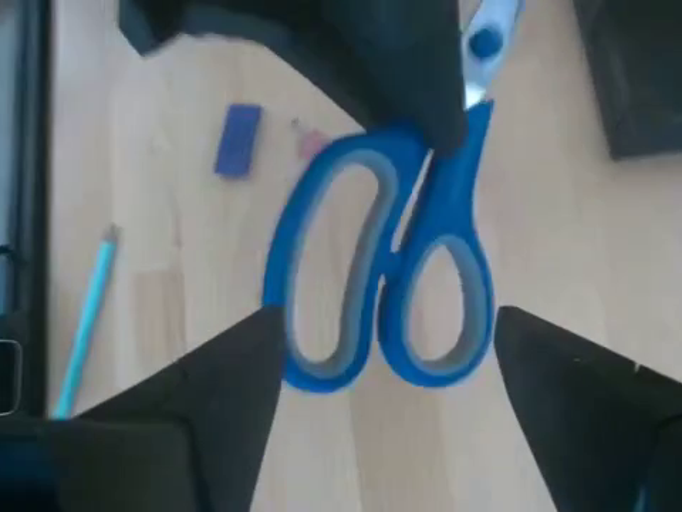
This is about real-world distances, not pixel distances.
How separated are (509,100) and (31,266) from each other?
12.51 inches

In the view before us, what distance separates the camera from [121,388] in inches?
10.92

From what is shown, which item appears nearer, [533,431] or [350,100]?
[533,431]

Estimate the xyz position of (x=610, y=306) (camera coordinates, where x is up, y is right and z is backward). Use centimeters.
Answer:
(-2.7, 14.4, -24.1)

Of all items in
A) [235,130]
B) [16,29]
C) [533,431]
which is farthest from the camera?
[16,29]

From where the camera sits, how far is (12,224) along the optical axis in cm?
31.1

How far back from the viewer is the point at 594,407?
0.07 metres

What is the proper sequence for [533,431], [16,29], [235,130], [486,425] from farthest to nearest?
[16,29] → [235,130] → [486,425] → [533,431]

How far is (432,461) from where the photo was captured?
0.24 m

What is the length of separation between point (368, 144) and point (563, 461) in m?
0.08

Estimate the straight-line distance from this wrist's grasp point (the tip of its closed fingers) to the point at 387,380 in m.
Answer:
0.15

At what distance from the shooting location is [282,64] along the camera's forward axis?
0.30 meters

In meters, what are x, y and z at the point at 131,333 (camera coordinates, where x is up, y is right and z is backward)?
(-0.047, -0.127, -0.283)

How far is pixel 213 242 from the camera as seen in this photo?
28.6cm

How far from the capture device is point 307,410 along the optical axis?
0.839 feet

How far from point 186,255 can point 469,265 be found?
20.4 cm

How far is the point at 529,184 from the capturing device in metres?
0.26

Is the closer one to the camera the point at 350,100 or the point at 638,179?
the point at 350,100

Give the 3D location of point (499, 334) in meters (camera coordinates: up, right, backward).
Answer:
(-0.018, 0.036, -0.105)

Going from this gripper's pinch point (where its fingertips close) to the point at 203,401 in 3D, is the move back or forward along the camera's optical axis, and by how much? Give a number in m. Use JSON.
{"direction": "back", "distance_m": 0.043}

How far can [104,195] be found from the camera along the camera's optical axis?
0.31 meters

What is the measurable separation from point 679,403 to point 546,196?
21.4 centimetres

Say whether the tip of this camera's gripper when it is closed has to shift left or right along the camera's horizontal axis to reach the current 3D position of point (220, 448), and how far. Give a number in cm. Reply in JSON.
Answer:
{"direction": "left", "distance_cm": 3.2}

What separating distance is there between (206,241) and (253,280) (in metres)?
0.04

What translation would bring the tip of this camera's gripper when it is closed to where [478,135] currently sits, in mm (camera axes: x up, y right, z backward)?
(53, 26, -23)

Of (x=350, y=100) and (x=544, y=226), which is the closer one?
(x=350, y=100)

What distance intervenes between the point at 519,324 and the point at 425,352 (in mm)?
162
